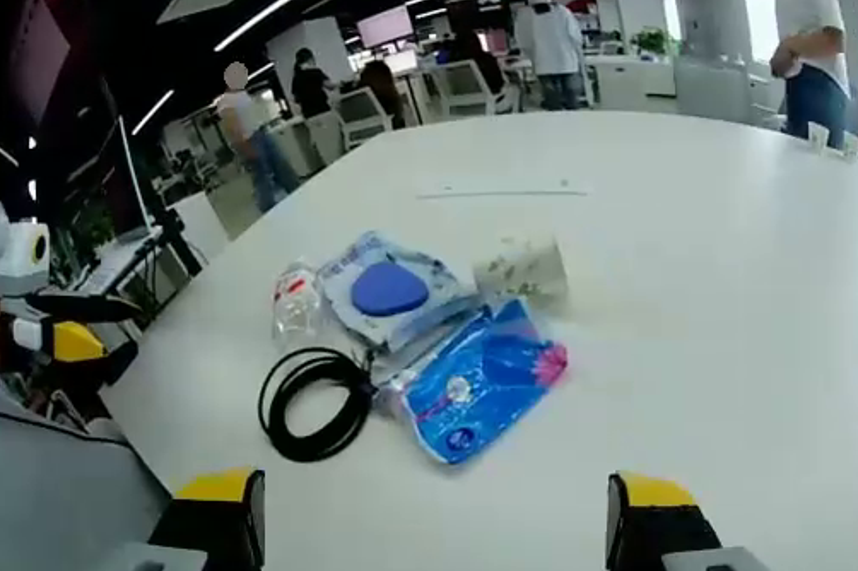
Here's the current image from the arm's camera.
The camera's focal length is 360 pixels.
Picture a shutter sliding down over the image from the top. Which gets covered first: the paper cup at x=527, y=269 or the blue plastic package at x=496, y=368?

the paper cup

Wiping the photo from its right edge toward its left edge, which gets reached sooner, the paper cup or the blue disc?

the paper cup

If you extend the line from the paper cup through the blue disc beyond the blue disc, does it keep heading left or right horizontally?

left

